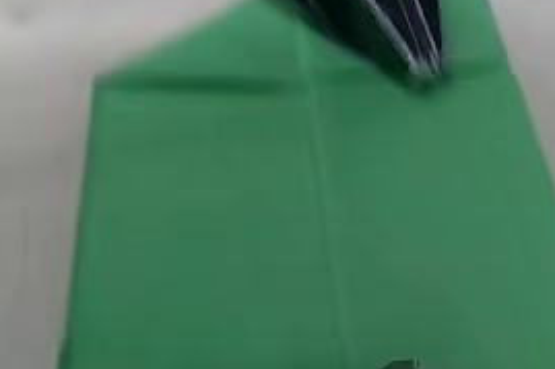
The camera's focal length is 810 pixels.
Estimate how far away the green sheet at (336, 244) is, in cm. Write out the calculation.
Actual size ≈ 7.6 cm
Edge pixels: (66, 341), (546, 170)
Size in the image = sqrt((546 - 66)^2 + (341 - 170)^2) = 510 px
Distance from the camera = focal length * actual size / size in the image = 810 * 7.6 / 510 = 12.1 cm
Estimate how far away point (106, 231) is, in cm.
11.9
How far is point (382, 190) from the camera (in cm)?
12.6
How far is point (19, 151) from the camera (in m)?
0.124
